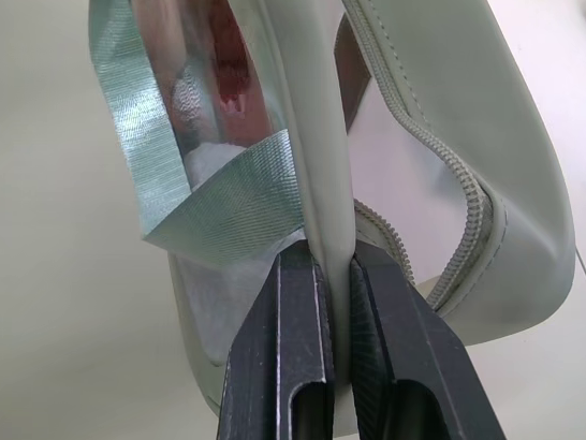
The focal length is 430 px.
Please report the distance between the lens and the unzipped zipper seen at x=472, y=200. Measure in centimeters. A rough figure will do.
The depth is 9 cm.
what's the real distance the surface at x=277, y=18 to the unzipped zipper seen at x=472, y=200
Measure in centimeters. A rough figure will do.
Close to 6 cm.
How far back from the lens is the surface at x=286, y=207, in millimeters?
Somewhere near 94 mm.
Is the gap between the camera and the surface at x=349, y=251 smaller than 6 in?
Yes
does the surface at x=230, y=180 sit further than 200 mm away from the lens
No
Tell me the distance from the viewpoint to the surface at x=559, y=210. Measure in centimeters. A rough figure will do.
That's 11 cm.
